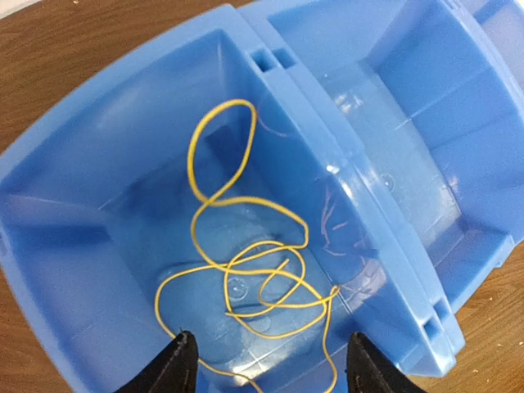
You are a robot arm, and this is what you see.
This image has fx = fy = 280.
Give the distance from the end effector fingertips to the blue bin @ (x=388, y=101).
234 mm
